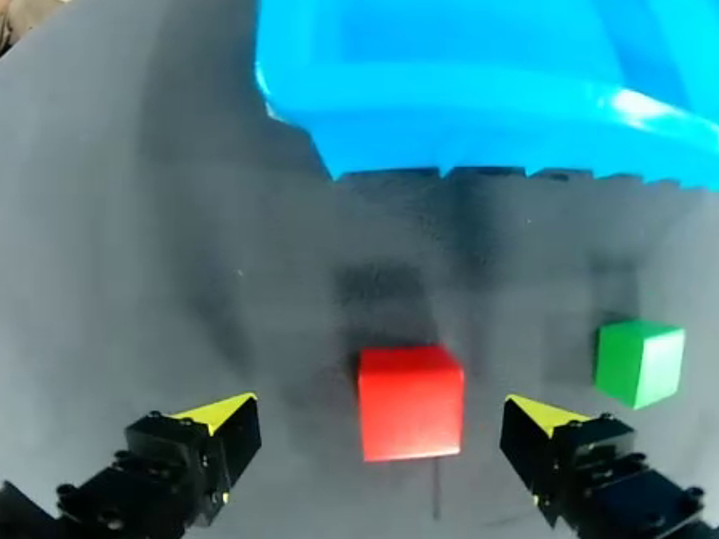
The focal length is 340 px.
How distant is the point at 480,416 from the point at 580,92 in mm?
115

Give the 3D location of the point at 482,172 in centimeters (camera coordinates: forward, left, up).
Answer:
(11.4, -4.5, 3.6)

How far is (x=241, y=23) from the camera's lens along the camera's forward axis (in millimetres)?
116

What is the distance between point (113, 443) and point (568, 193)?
24.0 cm

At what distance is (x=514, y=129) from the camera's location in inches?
2.55

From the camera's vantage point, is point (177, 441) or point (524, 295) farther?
point (524, 295)

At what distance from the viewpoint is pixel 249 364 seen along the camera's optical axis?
0.119 meters

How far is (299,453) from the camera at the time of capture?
0.119 meters

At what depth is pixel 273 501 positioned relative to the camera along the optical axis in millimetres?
119

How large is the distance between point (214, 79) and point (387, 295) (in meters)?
0.115

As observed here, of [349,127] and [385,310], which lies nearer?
[349,127]

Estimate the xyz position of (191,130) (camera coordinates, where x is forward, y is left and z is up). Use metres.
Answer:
(0.117, 0.069, 0.056)

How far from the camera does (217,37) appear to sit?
0.382ft

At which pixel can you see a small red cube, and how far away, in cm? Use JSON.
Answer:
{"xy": [411, 403], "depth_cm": 9.0}

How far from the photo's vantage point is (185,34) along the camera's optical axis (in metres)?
0.117

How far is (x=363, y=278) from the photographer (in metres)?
0.117

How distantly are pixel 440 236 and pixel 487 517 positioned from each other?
13.0 centimetres
